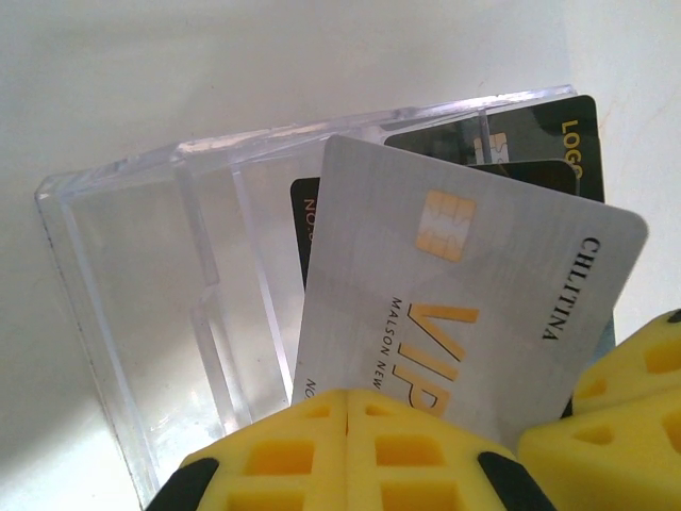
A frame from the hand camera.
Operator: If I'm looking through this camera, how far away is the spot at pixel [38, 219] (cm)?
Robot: Roughly 9.0cm.
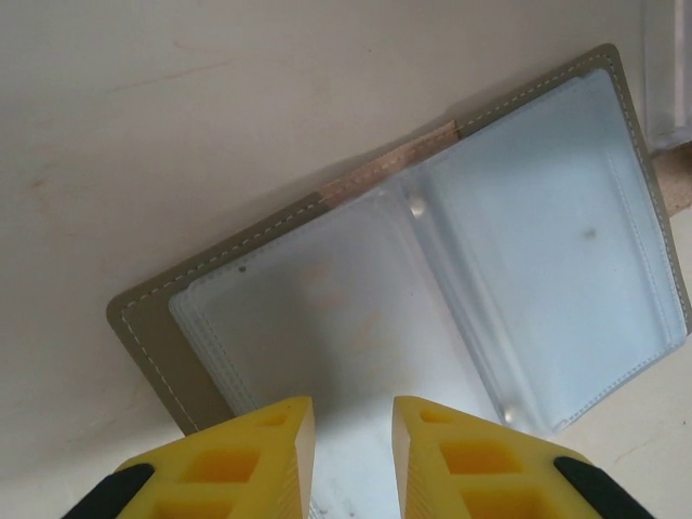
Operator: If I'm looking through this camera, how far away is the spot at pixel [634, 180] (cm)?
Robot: Roughly 12.9cm.
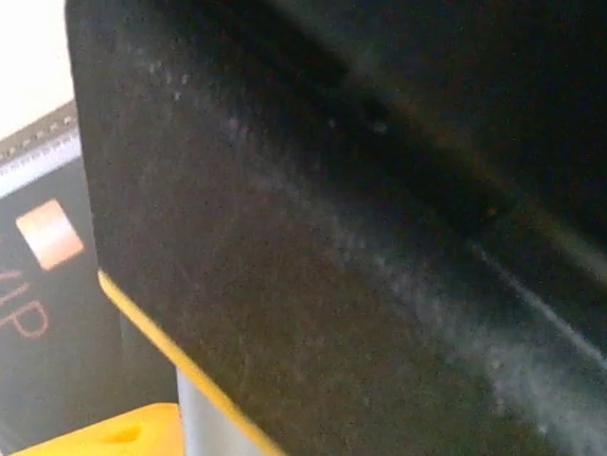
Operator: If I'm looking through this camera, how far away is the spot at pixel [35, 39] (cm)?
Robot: Roughly 10.9cm.
